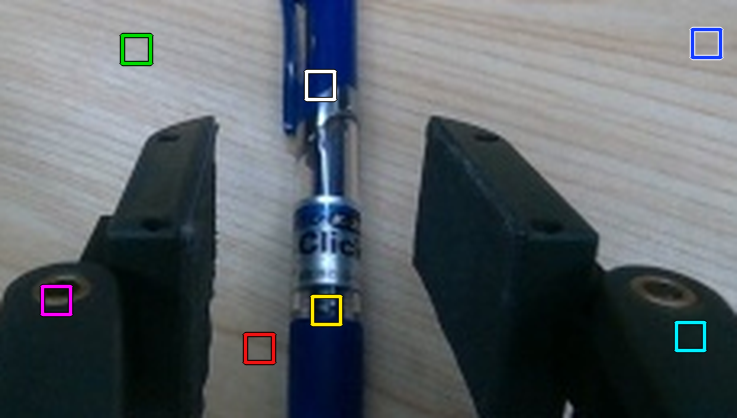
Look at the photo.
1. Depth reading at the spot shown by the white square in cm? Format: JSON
{"value_cm": 12.9}
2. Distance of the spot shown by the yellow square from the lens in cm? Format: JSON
{"value_cm": 11.2}
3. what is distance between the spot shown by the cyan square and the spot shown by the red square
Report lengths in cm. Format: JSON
{"value_cm": 6.8}
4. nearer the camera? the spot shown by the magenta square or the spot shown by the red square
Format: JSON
{"value": "spot shown by the magenta square"}
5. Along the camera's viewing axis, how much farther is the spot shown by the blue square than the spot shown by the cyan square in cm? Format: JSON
{"value_cm": 7.9}
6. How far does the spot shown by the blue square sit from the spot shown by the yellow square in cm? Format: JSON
{"value_cm": 9.6}
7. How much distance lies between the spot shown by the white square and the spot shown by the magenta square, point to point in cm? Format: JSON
{"value_cm": 7.4}
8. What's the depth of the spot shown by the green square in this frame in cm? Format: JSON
{"value_cm": 14.0}
